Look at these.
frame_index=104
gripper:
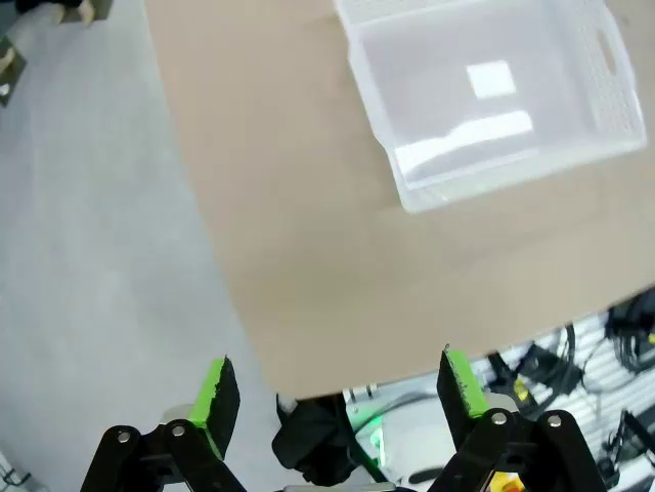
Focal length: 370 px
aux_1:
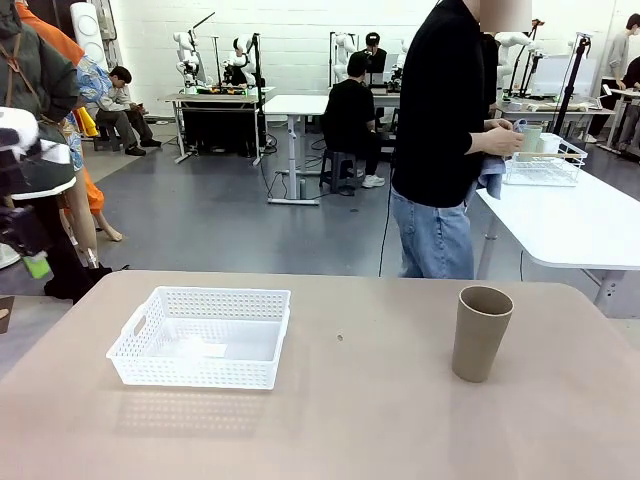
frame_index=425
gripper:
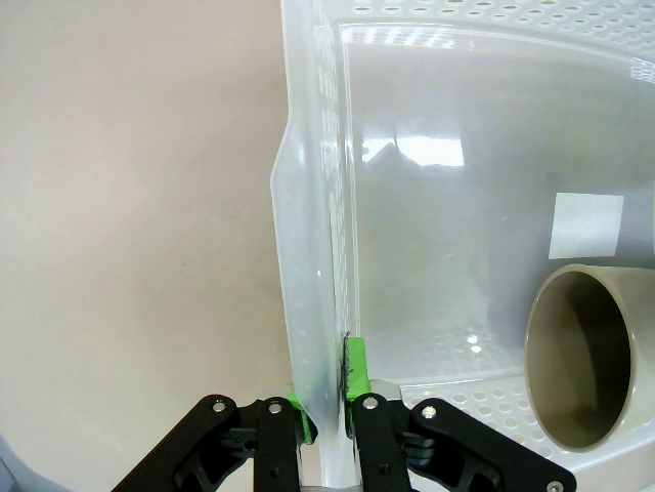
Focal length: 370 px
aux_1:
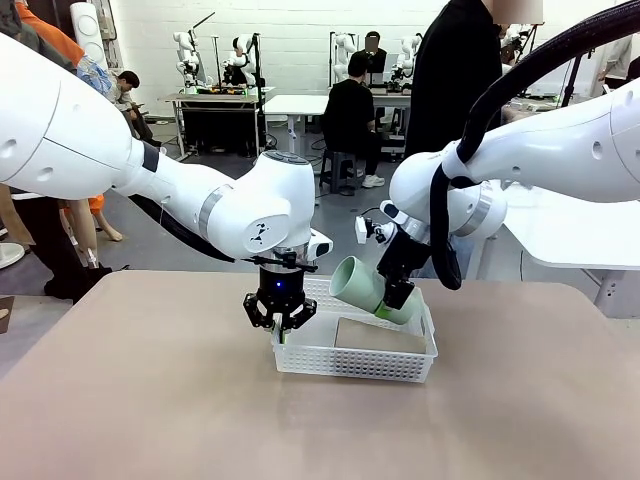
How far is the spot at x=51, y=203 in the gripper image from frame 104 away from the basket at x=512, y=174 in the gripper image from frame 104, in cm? Around 182.2 cm, point to point.
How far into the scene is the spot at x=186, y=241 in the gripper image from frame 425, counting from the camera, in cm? Roughly 19.3 cm.
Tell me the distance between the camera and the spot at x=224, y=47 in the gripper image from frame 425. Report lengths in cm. That's 15.8 cm.
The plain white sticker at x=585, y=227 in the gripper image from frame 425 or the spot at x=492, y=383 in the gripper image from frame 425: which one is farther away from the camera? The spot at x=492, y=383 in the gripper image from frame 425 is farther.
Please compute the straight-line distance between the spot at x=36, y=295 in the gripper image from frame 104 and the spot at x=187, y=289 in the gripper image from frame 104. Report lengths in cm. Around 97.6 cm.
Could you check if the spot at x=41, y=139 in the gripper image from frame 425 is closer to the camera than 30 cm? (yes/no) Yes
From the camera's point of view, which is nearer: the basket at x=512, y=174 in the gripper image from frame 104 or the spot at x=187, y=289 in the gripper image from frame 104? Looks like the basket at x=512, y=174 in the gripper image from frame 104.
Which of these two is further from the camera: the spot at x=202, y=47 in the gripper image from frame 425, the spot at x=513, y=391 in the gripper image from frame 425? Farther: the spot at x=513, y=391 in the gripper image from frame 425
